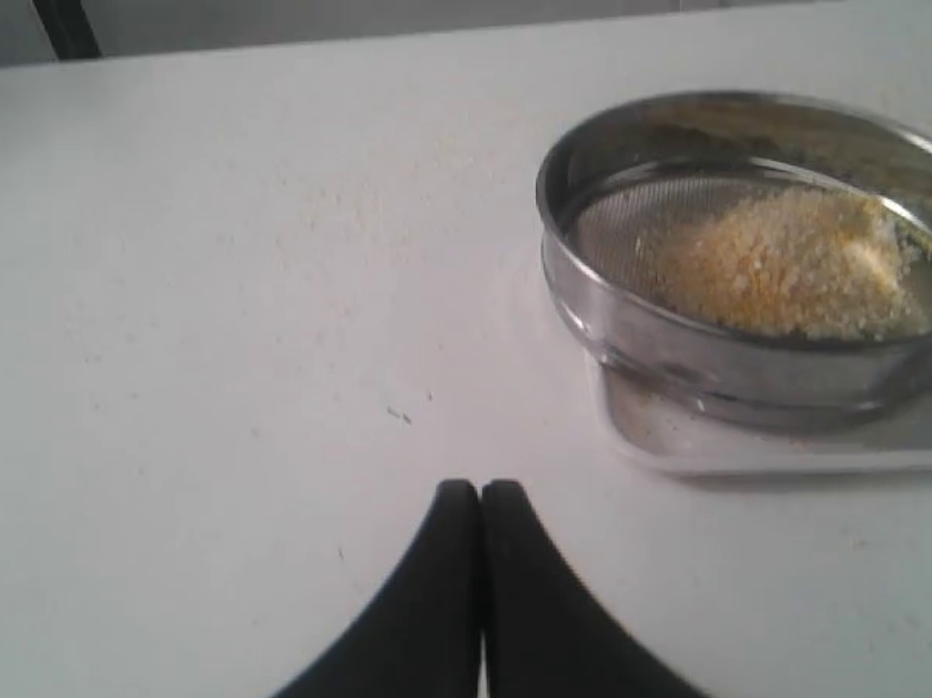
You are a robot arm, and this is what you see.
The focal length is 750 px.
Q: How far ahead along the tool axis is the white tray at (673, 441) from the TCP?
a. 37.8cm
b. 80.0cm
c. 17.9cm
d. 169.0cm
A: c
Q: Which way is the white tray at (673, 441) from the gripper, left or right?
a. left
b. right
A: b
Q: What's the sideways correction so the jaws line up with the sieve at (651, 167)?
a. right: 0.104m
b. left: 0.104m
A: a
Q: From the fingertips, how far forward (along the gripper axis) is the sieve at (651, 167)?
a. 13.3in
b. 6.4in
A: a
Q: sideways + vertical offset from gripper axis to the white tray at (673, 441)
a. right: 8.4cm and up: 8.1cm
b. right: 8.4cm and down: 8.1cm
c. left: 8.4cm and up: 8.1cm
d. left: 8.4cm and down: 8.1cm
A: b
